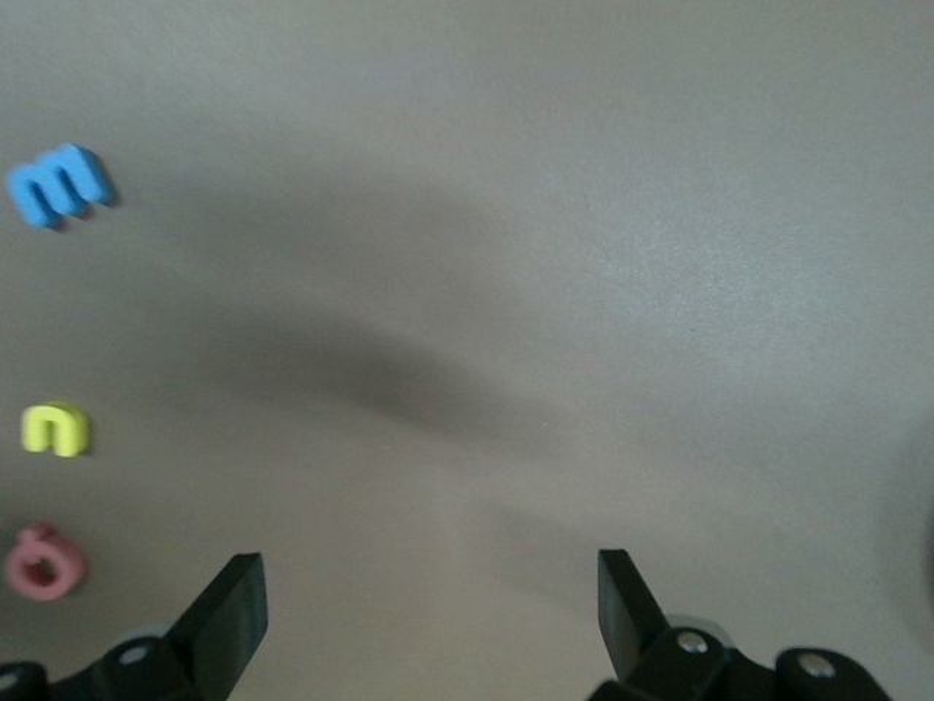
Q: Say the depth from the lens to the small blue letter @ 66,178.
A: 0.240 m
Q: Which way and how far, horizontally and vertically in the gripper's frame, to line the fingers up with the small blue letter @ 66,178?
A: left 0.162 m; up 0.125 m
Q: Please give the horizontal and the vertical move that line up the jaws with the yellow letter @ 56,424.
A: left 0.182 m; up 0.015 m
